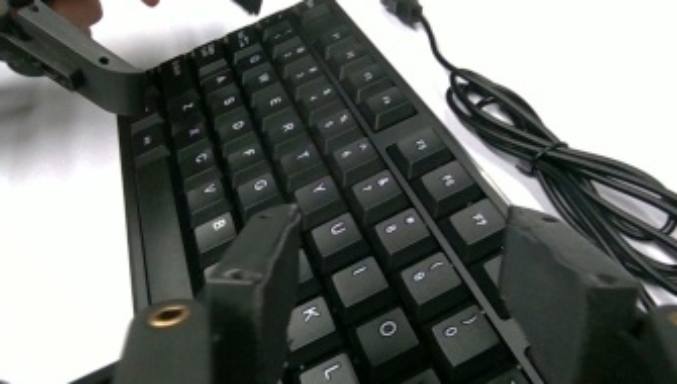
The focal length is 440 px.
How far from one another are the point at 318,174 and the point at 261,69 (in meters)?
0.077

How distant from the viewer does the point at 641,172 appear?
0.462 ft

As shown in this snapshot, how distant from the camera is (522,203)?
0.159m

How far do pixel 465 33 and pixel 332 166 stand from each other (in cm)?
11.7

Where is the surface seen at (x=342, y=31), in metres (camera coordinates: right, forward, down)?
(0.002, 0.214, -0.077)

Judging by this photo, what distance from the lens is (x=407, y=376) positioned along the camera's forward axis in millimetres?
113

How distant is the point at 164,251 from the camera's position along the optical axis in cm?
15.9

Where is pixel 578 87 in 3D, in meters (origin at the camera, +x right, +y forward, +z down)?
(0.104, 0.187, -0.045)

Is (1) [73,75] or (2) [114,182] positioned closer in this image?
(1) [73,75]

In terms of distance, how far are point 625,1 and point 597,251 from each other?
202 millimetres

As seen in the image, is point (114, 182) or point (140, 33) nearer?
point (114, 182)

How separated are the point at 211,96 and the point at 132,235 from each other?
75 mm

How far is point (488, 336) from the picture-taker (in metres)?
0.112

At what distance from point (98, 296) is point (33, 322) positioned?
0.027 m

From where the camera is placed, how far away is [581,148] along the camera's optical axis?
0.167 metres

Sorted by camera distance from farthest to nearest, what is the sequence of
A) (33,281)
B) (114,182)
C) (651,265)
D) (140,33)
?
(140,33), (114,182), (33,281), (651,265)

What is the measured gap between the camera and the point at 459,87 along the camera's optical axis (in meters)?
0.188

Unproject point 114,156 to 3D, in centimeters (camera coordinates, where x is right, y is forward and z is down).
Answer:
(-11.3, 22.6, -1.8)

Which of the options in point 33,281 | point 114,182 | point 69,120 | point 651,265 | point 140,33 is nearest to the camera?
point 651,265

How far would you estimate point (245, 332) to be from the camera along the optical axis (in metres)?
0.068

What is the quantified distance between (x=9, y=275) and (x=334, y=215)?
14.9 cm

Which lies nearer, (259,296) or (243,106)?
(259,296)

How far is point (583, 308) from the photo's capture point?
0.065 metres
